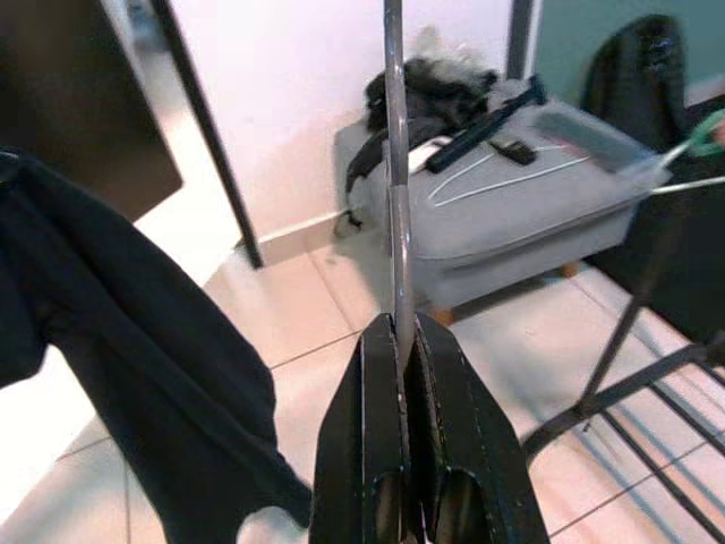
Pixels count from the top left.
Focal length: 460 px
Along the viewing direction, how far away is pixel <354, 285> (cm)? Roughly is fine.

116 cm.

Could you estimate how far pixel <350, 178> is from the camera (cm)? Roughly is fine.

107 cm.

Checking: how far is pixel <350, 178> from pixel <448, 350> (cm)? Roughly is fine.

101 cm.

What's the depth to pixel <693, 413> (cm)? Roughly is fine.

80 cm.

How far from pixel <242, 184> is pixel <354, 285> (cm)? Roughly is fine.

38 cm.

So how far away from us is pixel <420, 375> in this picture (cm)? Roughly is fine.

8 cm.

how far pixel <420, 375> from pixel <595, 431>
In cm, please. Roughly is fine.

89 cm.

